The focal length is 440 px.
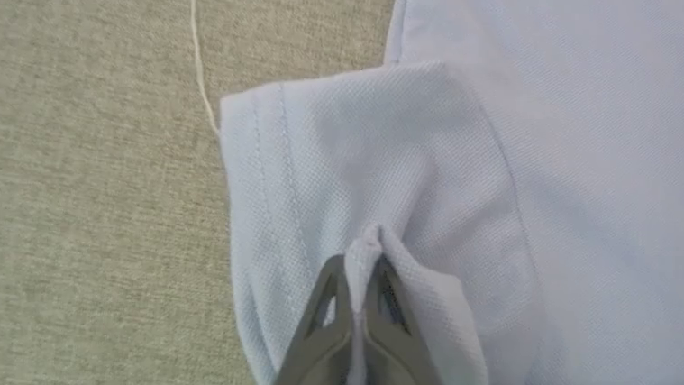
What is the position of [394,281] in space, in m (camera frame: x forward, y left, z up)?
(0.087, -0.010, -0.018)

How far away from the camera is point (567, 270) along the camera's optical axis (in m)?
0.13

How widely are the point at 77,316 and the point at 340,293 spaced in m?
0.08

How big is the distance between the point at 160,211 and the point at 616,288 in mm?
140

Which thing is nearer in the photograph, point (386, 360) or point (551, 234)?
point (386, 360)

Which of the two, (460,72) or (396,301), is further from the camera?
(460,72)

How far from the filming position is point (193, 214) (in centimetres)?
13.0

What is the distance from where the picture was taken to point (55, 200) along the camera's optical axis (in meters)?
0.12

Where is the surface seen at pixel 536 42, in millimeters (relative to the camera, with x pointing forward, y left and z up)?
(150, -67, 52)

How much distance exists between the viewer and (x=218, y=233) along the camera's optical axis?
0.13 meters

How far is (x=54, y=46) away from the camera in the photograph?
13.3cm

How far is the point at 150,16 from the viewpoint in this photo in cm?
13.9

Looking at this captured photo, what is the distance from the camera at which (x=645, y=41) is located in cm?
15.5

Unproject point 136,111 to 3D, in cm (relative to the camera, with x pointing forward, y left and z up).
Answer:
(13.3, 5.9, 2.3)

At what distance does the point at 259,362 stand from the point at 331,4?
11.4 centimetres

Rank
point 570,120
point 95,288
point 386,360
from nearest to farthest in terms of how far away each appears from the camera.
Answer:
point 386,360
point 95,288
point 570,120

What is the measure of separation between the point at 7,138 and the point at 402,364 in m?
0.12

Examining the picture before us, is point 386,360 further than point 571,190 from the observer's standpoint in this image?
No

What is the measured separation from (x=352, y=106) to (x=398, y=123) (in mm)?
15

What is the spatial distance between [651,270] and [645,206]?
0.81 inches

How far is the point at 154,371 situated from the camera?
0.12 metres

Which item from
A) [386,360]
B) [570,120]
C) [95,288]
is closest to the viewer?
[386,360]

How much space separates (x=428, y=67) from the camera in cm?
12.3
